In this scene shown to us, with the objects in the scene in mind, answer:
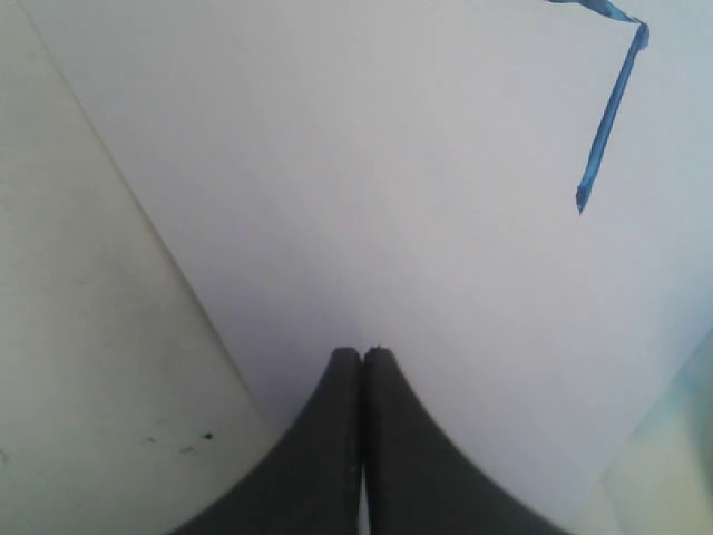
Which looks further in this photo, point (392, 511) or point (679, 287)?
point (679, 287)

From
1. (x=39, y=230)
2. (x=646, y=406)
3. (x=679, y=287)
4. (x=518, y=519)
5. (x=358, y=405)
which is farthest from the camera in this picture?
(x=679, y=287)

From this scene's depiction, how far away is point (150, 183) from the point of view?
12.7 cm

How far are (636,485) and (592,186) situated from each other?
9.8cm

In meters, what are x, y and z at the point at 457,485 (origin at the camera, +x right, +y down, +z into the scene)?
(0.013, 0.030, 0.069)

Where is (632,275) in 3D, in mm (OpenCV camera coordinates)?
(96, 11, 191)

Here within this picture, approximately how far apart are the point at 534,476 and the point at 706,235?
0.427ft

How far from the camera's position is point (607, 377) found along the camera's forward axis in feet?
0.56

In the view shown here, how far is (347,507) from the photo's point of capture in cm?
6.4

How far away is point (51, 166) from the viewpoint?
0.391ft

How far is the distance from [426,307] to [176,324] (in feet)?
0.21

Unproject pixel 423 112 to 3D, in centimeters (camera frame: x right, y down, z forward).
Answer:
(2.2, -4.1, 17.3)

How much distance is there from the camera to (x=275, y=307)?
0.13m

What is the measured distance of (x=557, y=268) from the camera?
176 mm

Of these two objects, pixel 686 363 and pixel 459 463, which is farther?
pixel 686 363

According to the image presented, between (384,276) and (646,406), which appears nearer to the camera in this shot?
(384,276)

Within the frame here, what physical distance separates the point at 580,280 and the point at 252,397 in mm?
114

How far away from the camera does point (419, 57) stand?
0.593 ft

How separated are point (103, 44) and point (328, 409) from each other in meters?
0.10

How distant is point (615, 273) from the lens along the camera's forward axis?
187 mm

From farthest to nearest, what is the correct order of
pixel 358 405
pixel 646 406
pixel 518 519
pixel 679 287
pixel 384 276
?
1. pixel 679 287
2. pixel 646 406
3. pixel 384 276
4. pixel 358 405
5. pixel 518 519

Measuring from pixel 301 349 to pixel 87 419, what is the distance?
4.6cm

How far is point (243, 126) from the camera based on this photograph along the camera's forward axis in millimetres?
143
